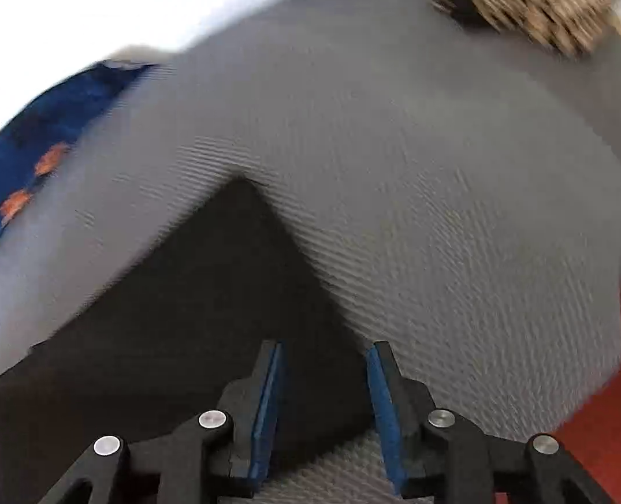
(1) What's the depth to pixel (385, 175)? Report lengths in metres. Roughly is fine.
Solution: 0.23
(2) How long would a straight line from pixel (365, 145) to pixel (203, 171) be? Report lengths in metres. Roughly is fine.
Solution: 0.14
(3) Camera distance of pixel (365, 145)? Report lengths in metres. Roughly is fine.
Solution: 0.25
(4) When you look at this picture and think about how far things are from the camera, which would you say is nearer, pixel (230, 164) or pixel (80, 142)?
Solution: pixel (230, 164)
